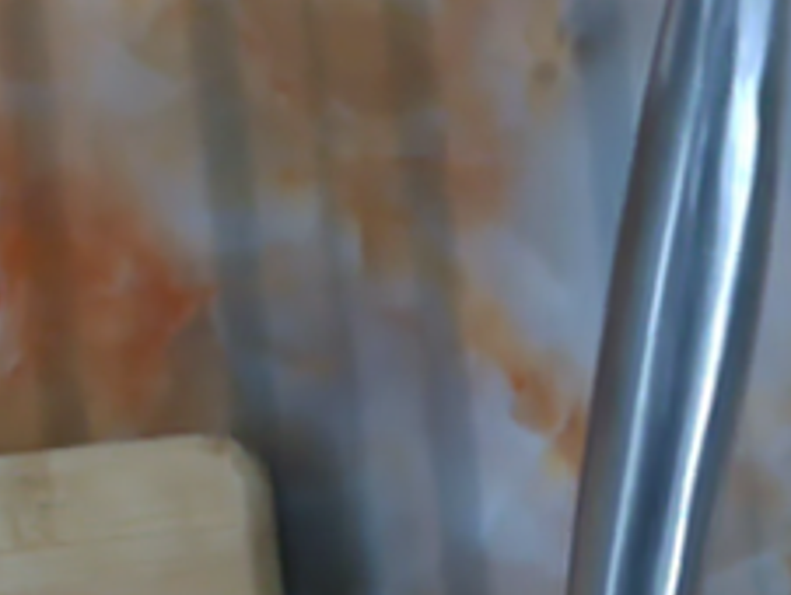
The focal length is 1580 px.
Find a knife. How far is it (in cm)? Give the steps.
Pixel: (701, 169)
Endpoints: (586, 451), (721, 473)
Size in pixels = √((721 - 586)² + (473 - 451)²) = 137 px
Actual size ≈ 2.0 cm
Depth = focal length · actual size / size in pixels = 1580 · 2.0 / 137 = 23.1 cm
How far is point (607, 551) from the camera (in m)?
0.217
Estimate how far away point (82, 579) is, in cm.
31.1
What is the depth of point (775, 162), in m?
0.232
